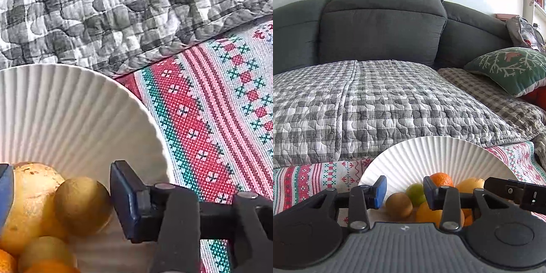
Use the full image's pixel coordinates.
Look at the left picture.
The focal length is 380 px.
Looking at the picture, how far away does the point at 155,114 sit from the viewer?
215 mm

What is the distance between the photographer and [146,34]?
23.9cm

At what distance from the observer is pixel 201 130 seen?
0.208m

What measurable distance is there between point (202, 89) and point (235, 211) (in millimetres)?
124

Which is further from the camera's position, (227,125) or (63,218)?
(227,125)

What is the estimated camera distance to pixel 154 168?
0.526ft

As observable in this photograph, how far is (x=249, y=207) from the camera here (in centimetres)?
9.3

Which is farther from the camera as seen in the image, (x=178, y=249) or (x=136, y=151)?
(x=136, y=151)

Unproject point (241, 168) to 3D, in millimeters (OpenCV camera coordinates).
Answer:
(54, 17, 189)

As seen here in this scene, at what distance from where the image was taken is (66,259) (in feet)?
0.454

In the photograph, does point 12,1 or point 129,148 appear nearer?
point 129,148

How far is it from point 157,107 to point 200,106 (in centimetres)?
2.5

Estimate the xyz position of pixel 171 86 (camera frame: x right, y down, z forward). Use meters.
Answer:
(0.021, -0.029, 0.218)

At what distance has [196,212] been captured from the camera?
91 millimetres

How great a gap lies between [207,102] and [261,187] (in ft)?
0.190

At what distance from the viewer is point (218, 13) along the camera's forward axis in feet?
0.742
